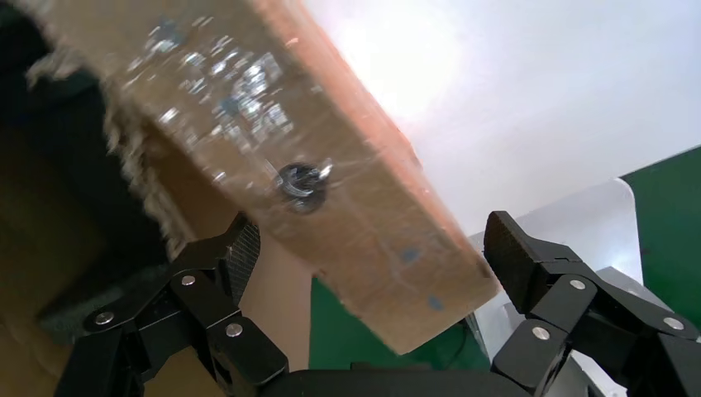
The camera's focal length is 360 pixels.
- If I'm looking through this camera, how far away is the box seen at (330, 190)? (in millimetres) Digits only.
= 129
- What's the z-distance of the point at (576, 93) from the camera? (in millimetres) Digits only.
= 376
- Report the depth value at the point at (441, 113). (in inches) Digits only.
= 14.8
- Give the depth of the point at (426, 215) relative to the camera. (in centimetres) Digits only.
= 13.3
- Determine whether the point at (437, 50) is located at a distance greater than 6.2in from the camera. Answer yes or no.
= yes
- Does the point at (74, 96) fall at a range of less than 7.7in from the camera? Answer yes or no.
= no
